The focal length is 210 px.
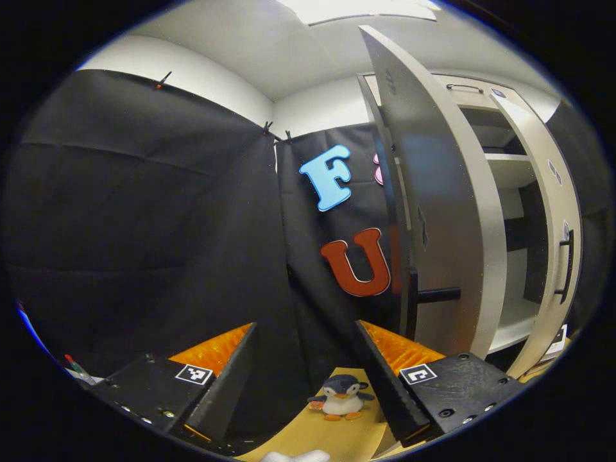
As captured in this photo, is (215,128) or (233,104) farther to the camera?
(233,104)

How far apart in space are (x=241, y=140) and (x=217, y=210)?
0.41 meters

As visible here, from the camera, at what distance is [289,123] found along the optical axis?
5.458 ft

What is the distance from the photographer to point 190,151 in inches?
23.42

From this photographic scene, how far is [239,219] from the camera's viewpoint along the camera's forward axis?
805 mm

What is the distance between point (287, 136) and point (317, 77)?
3.777 feet

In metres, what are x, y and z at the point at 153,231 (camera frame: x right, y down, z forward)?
(-0.446, -0.001, 0.469)

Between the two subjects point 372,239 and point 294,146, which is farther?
point 294,146

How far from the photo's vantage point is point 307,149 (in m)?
1.10

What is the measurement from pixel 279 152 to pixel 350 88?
1178 millimetres

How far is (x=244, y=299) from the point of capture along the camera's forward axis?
29.50 inches

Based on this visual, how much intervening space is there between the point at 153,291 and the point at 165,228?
0.708 feet

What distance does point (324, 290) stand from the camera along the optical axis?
3.339 ft

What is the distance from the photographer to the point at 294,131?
1.63 m

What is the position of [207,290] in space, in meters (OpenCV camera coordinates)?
(-0.342, 0.228, 0.612)

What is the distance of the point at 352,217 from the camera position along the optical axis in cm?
96.9

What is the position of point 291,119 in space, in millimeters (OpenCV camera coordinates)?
(-154, -1196, 1662)

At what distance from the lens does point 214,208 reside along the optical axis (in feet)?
2.27

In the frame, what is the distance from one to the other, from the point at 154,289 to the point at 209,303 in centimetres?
21.1

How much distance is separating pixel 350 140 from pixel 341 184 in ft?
0.99

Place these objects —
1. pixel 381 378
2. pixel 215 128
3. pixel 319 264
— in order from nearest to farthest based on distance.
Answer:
1. pixel 381 378
2. pixel 215 128
3. pixel 319 264

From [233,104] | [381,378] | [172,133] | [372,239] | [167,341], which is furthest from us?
[233,104]

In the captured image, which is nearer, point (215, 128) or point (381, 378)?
point (381, 378)
